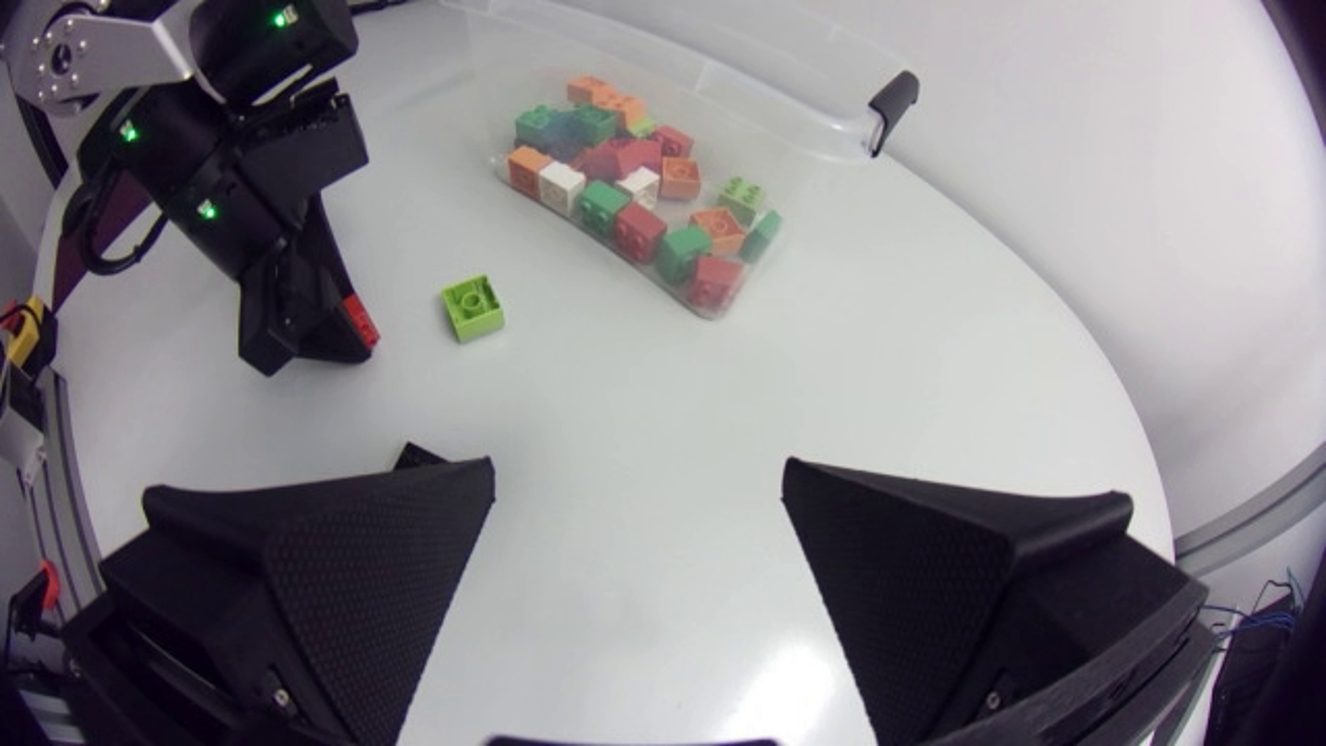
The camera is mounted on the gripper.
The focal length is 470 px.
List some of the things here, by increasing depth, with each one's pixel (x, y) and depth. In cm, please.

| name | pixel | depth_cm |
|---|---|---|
| clear plastic container | [690, 139] | 21.6 |
| lime green toy brick | [742, 197] | 22.4 |
| orange toy brick | [630, 108] | 22.6 |
| lime green toy brick | [763, 233] | 23.4 |
| orange toy brick | [581, 90] | 23.6 |
| orange toy brick | [680, 177] | 24.1 |
| orange toy brick | [726, 235] | 25.1 |
| lime green toy brick | [593, 125] | 25.4 |
| white toy brick | [643, 183] | 26.5 |
| lime green toy brick | [473, 309] | 27.5 |
| lime green toy brick | [678, 251] | 28.9 |
| lime green toy brick | [599, 204] | 31.0 |
| white toy brick | [560, 185] | 32.4 |
| orange toy brick | [525, 164] | 33.2 |

